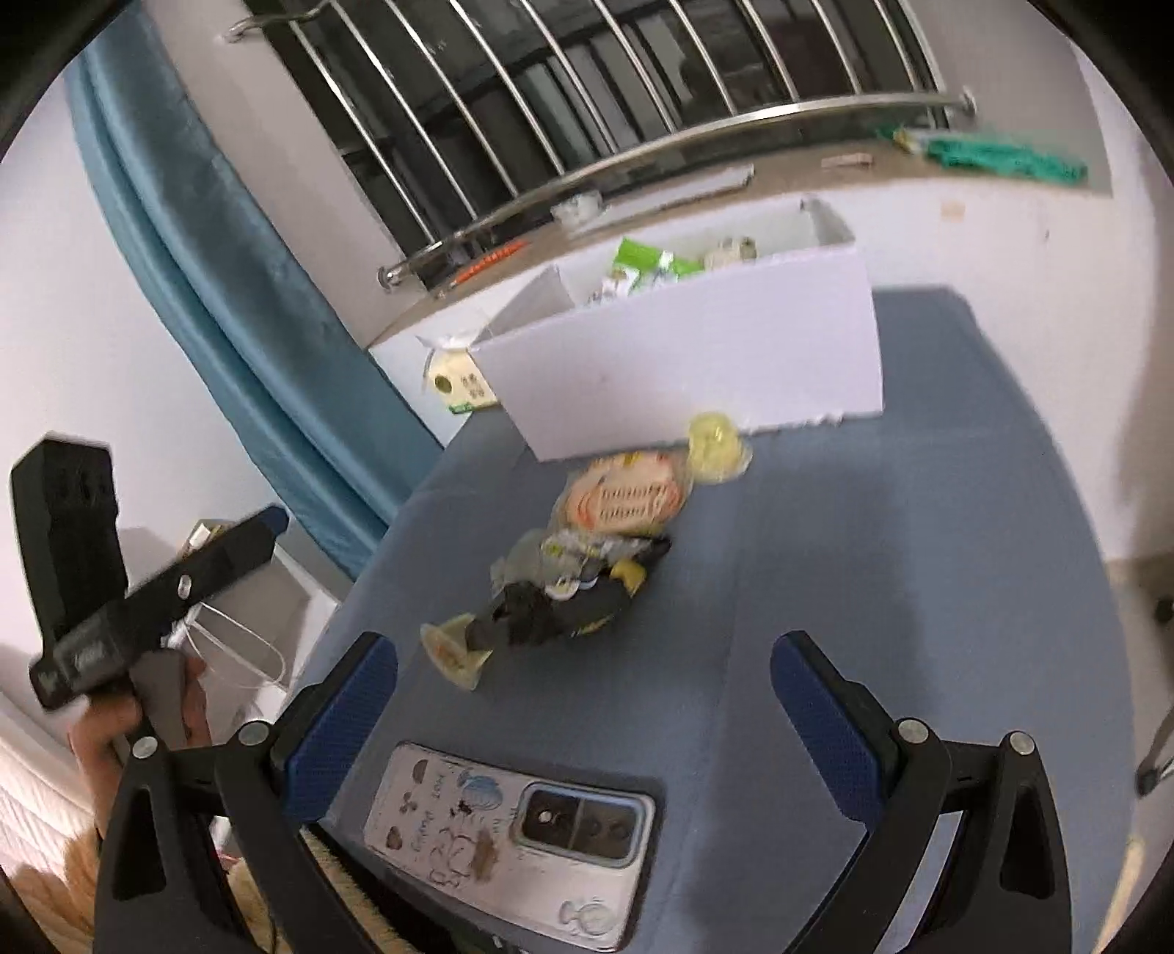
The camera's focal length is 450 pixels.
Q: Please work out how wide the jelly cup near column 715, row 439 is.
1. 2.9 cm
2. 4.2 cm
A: 2
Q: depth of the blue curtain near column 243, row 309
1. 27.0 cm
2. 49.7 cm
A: 2
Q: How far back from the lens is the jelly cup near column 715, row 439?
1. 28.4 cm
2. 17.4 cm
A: 1
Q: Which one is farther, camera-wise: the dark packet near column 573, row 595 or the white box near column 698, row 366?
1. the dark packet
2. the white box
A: 2
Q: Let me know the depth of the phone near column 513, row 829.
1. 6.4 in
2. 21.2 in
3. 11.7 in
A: 1
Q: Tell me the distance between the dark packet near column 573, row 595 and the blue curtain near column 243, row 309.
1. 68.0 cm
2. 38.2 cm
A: 1
